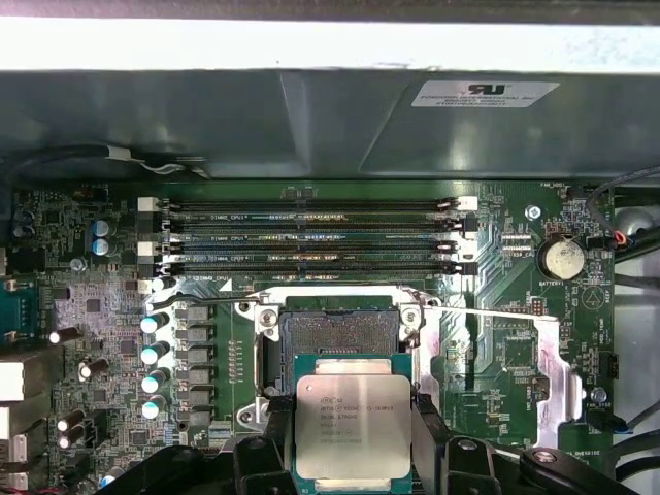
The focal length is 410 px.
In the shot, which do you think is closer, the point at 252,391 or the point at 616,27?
the point at 616,27

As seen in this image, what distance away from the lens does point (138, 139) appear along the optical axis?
14.6cm

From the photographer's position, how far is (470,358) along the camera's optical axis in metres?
0.208

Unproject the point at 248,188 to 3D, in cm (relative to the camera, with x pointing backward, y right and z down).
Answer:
(-20.2, -3.9, -3.1)

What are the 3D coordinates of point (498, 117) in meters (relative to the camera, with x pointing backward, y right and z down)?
(-0.112, 0.047, -0.037)

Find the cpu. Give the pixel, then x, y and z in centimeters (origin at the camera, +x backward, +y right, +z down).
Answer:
(353, 425), at (-14.9, 0.9, 6.4)

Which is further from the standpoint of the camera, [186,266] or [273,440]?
[186,266]

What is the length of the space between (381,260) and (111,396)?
0.493 ft

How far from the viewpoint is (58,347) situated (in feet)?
0.648

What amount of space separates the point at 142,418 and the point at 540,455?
0.591 feet

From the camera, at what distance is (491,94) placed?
0.094 metres

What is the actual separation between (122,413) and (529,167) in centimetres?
23.0

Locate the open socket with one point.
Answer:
(340, 330)

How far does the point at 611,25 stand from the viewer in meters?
0.055

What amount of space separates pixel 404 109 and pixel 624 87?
0.159ft

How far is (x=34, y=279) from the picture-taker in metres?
0.200

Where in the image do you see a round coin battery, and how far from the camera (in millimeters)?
(564,259), 203 millimeters

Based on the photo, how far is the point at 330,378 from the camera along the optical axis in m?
0.152

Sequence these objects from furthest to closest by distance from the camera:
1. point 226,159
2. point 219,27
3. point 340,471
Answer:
point 226,159 → point 340,471 → point 219,27

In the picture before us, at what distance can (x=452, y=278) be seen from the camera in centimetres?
20.7
